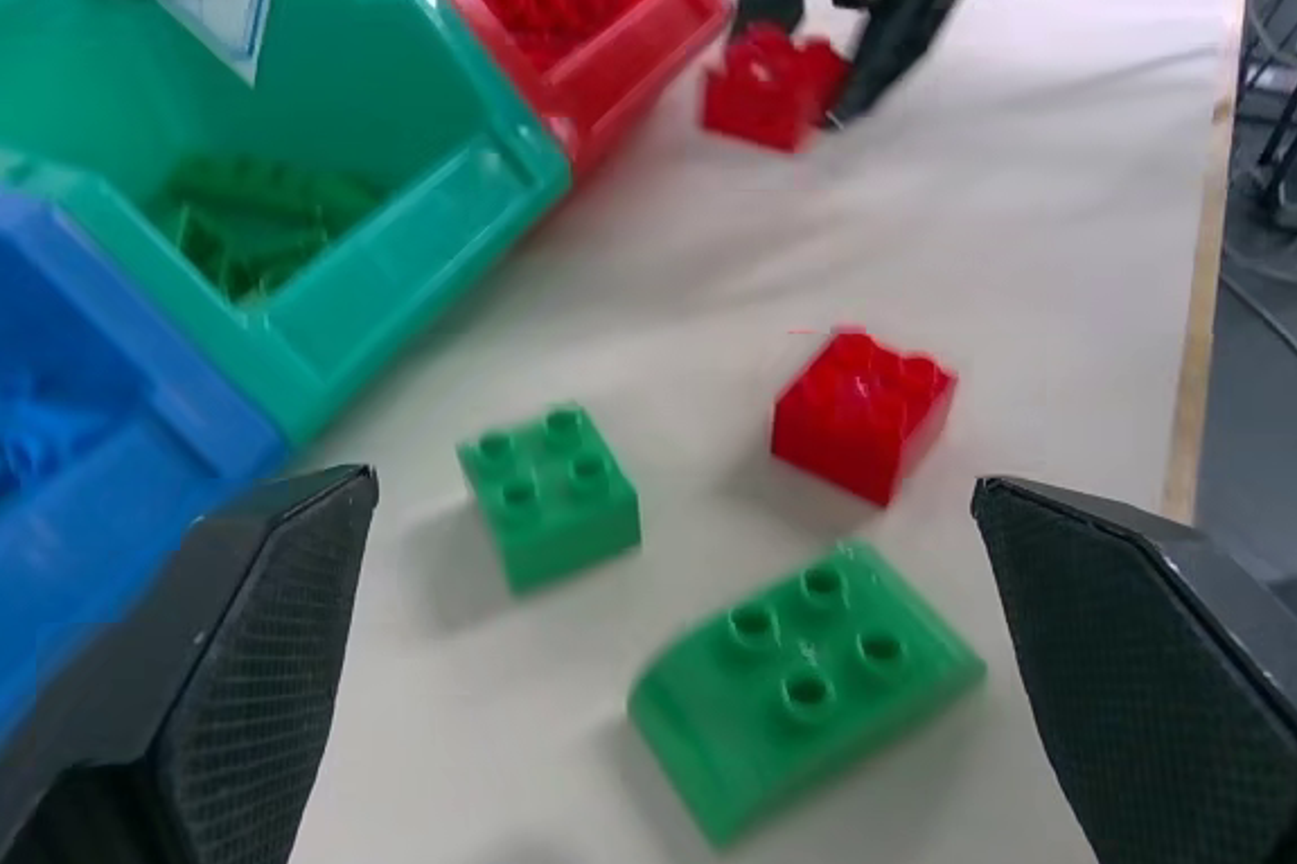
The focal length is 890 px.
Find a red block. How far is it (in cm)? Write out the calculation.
Location: (862, 418)
Endpoints: (795, 381), (932, 445)
Size in pixels = sqrt((932 - 795)^2 + (445 - 381)^2) = 151 px
Actual size ≈ 3.4 cm
Distance = focal length * actual size / size in pixels = 890 * 3.4 / 151 = 20.0 cm
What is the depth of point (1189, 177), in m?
0.267
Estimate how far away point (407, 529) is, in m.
0.204
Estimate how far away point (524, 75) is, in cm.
25.6
